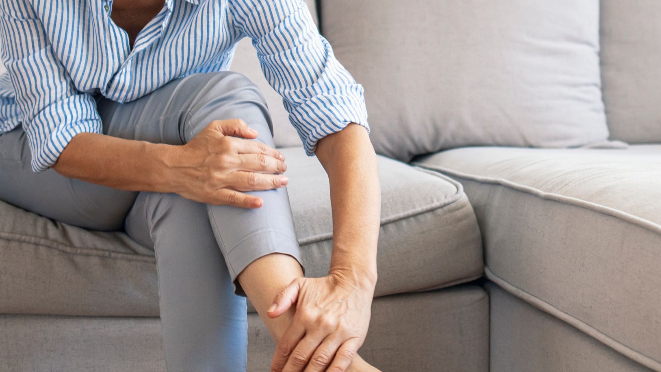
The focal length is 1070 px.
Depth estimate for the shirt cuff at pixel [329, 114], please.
136.8 centimetres

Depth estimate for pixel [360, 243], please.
128.5 centimetres

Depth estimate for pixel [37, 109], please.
135.6 centimetres

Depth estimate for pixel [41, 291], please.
143.3 centimetres

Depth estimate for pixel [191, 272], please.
125.1 centimetres

